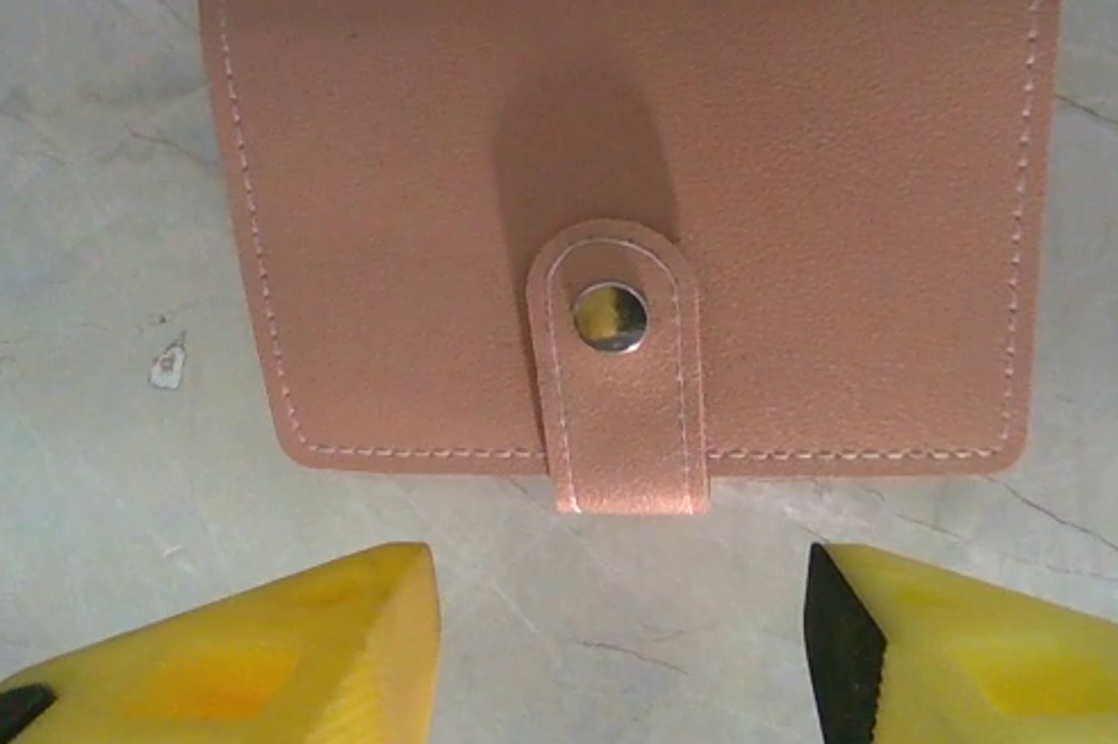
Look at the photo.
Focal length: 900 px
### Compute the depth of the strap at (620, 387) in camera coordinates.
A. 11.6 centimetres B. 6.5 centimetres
A

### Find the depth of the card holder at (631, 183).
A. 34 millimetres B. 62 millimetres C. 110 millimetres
C

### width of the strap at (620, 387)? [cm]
2.2 centimetres

